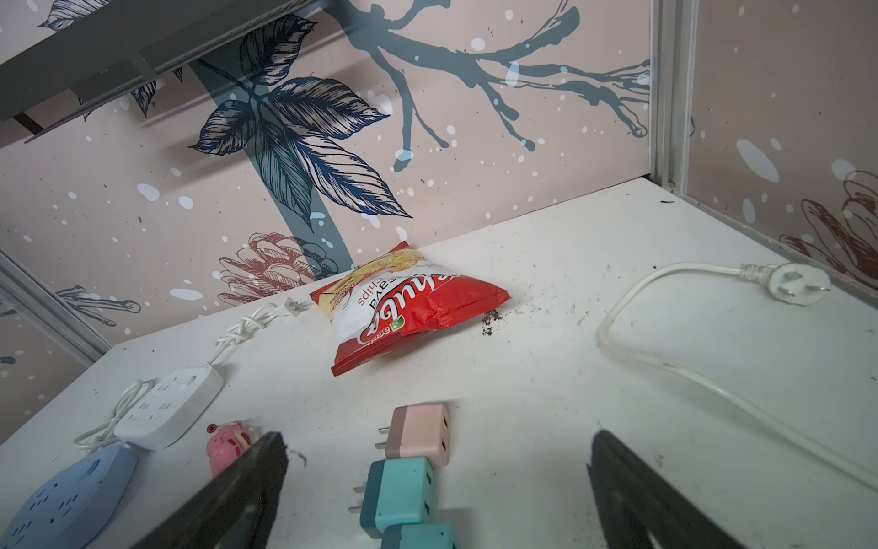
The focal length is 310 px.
Is the blue plug @ <398, 494> sitting left or right of the fingertips? Answer in a sentence.
For alignment with the blue plug @ <398, 494>, the direction of travel is left.
How much farther forward along the gripper's axis is the blue plug @ <398, 494> than the fingertips (cm)? Answer in a sentence.
Ignoring sideways offset, the blue plug @ <398, 494> is ahead of the fingertips along the approach axis by 6 cm.
In this wrist-cam shot, is the chips bag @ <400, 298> on the left or the right side of the fingers? Answer in a sentence.
To reach the chips bag, the hand has to go left.
Is the white socket block inside 30 cm of the manipulator's finger tips? Return a boolean.
False
How far does the hand have to reach forward to get level with the chips bag (cm)? Answer in a sentence.
Depth-wise, along the approach, the chips bag lies in front of the fingers by 23 cm.
